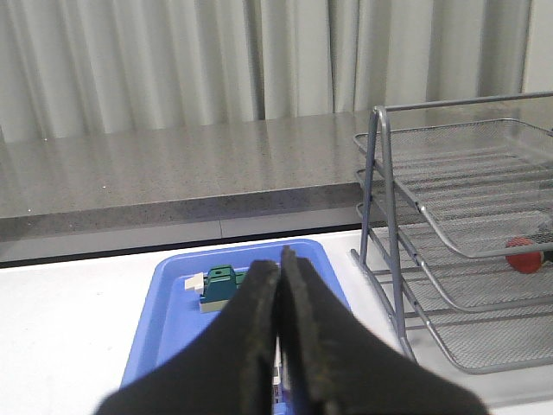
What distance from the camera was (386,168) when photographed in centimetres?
46.1

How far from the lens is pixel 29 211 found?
2.395 ft

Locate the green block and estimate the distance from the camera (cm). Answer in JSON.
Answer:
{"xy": [223, 284], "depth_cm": 57.2}

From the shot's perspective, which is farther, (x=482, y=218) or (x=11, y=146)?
(x=11, y=146)

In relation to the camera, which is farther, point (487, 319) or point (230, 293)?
point (230, 293)

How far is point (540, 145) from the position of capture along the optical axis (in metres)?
0.62

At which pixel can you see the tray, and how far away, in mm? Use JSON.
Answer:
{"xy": [164, 303], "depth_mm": 594}

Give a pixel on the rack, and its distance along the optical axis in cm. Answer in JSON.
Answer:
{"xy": [448, 164], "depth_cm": 61.4}

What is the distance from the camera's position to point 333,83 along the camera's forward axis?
1.27m

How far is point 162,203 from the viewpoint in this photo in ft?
2.39

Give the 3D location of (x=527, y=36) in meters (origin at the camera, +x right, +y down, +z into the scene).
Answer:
(0.727, -0.440, 1.240)

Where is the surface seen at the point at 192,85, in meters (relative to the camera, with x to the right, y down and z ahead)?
(-0.247, -0.299, 1.234)

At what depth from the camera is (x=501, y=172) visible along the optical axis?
0.58m

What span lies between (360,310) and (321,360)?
53.2 cm

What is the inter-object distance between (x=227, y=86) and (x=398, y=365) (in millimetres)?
1247

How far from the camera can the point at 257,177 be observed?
80.6 centimetres

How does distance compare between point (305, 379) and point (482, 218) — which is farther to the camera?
point (482, 218)

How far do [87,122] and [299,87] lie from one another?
64.0 centimetres

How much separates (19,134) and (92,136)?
21.0 centimetres

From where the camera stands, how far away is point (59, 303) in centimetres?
63.6
